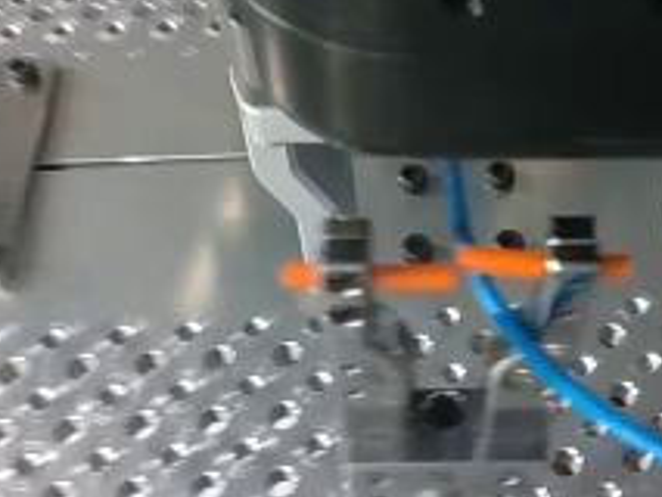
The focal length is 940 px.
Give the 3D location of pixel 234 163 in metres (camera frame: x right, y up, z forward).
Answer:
(-0.033, 0.030, 0.337)

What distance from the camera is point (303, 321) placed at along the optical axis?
0.977 feet

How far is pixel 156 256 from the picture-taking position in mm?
317

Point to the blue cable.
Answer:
(592, 408)

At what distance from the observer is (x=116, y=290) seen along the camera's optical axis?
12.23 inches

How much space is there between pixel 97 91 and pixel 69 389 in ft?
0.404

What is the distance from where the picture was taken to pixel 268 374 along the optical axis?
288mm

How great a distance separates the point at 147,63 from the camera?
370mm

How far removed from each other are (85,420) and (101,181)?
0.090 metres

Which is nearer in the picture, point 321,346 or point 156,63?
point 321,346

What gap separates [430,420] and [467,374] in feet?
0.464

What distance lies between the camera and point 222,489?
0.269 meters

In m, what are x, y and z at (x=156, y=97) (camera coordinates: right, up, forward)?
(-0.064, 0.056, 0.358)

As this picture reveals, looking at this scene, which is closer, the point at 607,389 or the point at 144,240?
the point at 607,389

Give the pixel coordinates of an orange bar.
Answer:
[452,274]

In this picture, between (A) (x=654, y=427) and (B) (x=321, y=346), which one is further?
(B) (x=321, y=346)

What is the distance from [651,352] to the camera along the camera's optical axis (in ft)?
0.920

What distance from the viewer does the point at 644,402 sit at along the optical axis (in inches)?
10.66

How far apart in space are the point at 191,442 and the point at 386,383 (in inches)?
6.31
